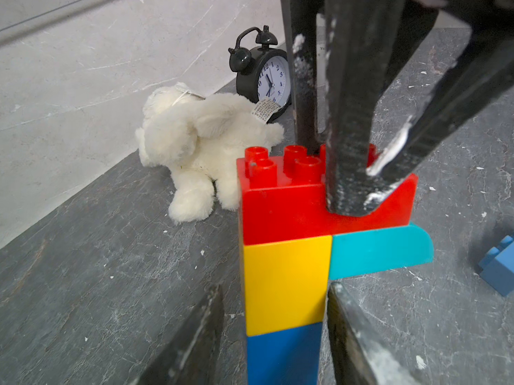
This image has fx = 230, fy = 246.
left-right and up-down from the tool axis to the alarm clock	left 2 cm / up 5 cm
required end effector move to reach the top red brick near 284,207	right 0 cm / up 5 cm / back 0 cm
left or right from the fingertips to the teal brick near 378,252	right
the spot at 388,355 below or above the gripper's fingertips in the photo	below
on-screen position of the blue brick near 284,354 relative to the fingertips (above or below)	below
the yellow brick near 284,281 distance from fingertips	2 cm
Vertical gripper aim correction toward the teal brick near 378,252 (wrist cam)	up
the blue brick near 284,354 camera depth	9 cm
